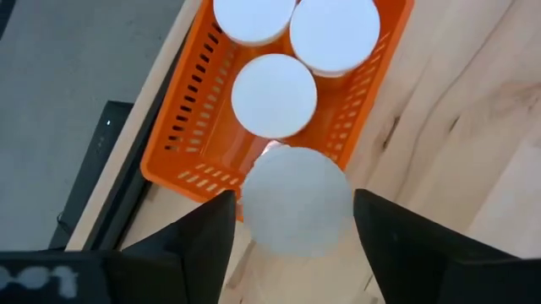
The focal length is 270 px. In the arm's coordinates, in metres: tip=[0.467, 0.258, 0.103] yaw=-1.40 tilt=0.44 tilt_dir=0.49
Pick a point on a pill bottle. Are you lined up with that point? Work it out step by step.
Pill bottle: at (296, 200)
Spot straight below the gripper: (297, 202)
Offset right in the image ≈ 0.000 m
Offset up in the image ≈ 0.002 m
Image right, in the arm's axes = (cos(yaw), sin(yaw)) = (cos(-1.40), sin(-1.40)) = (0.170, -0.985)
Image up, in the arm's axes = (-sin(yaw), cos(yaw)) = (0.985, 0.170)
Move = offset right * image right + offset up * image up = 0.000 * (0.170, -0.985) + 0.002 * (0.985, 0.170) = (0.002, 0.000) m
Goal = tip + move = (0.467, 0.258) + (0.002, 0.000) = (0.469, 0.258) m
Distance to move = sqrt(0.002^2 + 0.000^2) = 0.002 m
Lined up (within 0.02 m)? 0.002 < 0.02, so yes
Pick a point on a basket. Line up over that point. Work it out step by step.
Basket: at (176, 133)
Spot straight below the gripper: (297, 202)
Offset right in the image ≈ -0.080 m
Offset up in the image ≈ 0.037 m
Image right, in the arm's axes = (cos(yaw), sin(yaw)) = (cos(-1.40), sin(-1.40)) = (0.170, -0.985)
Image up, in the arm's axes = (-sin(yaw), cos(yaw)) = (0.985, 0.170)
Move = offset right * image right + offset up * image up = -0.080 * (0.170, -0.985) + 0.037 * (0.985, 0.170) = (0.023, 0.085) m
Goal = tip + move = (0.467, 0.258) + (0.023, 0.085) = (0.490, 0.343) m
Distance to move = sqrt(0.023^2 + 0.085^2) = 0.088 m
Already lined up (within 0.02 m)? 0.088 >= 0.02, so no
